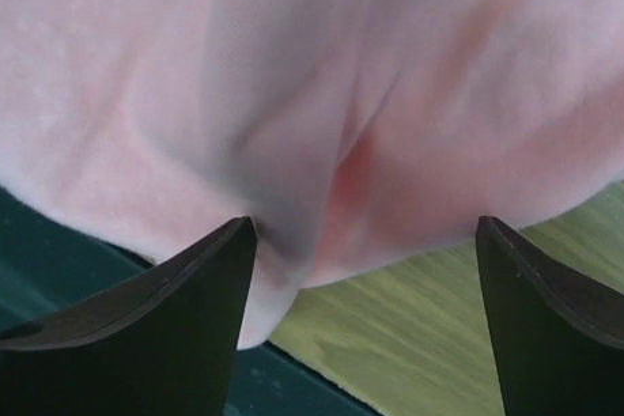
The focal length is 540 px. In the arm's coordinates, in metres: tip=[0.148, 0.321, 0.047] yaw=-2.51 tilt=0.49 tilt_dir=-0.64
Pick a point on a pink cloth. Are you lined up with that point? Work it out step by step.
Pink cloth: at (360, 41)
Spot straight below the gripper: (377, 191)
Offset right in the image ≈ -0.003 m
Offset up in the image ≈ 0.048 m
Image right, in the arm's axes = (cos(yaw), sin(yaw)) = (cos(-2.51), sin(-2.51)) = (-0.807, -0.590)
Image up, in the arm's axes = (-sin(yaw), cos(yaw)) = (0.590, -0.807)
Move = offset right · image right + offset up · image up = -0.003 · (-0.807, -0.590) + 0.048 · (0.590, -0.807) = (0.031, -0.037) m
Goal = tip + move = (0.148, 0.321) + (0.031, -0.037) = (0.179, 0.284) m
Distance to move = √(0.031² + (-0.037)²) = 0.048 m
Lined up (within 0.02 m)? 0.048 ≥ 0.02, so no
